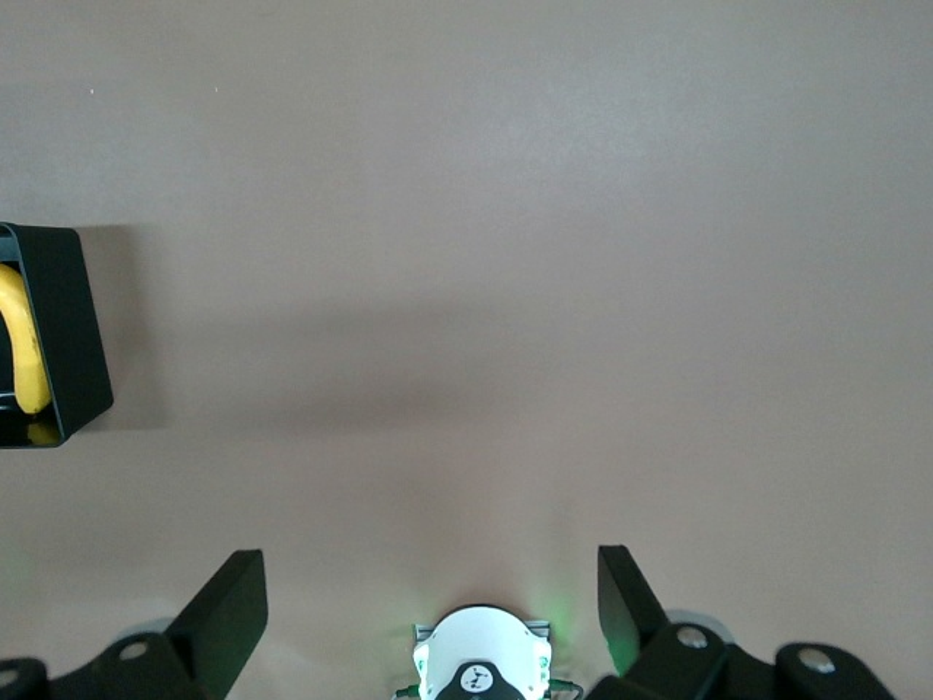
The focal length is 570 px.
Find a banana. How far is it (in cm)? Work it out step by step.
Position in the image: (31, 379)
Opposite edges: (10, 267), (36, 413)
Apparent span = √((36 - 10)² + (413 - 267)²) = 148 px
Physical span ≈ 16.5 cm
Depth = focal length × physical span / apparent span = 570 × 16.5 / 148 = 63.5 cm
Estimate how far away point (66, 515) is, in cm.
75.6
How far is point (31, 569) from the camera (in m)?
0.781
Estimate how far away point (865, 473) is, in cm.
68.9
